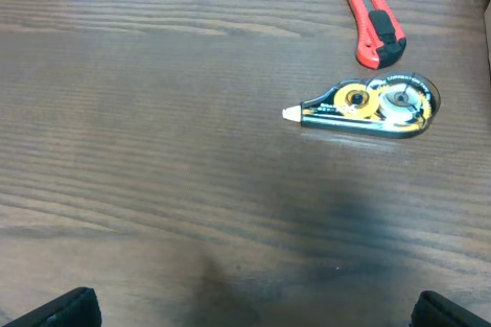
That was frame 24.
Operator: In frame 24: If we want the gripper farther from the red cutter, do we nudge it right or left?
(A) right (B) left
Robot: (B) left
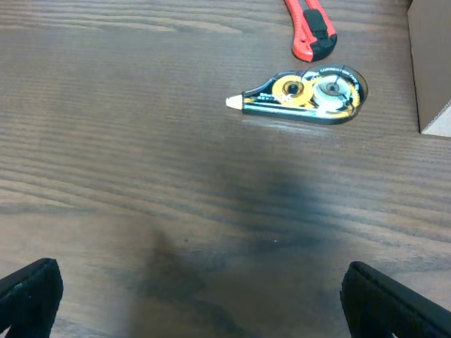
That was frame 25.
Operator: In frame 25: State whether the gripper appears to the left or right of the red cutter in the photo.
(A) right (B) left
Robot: (B) left
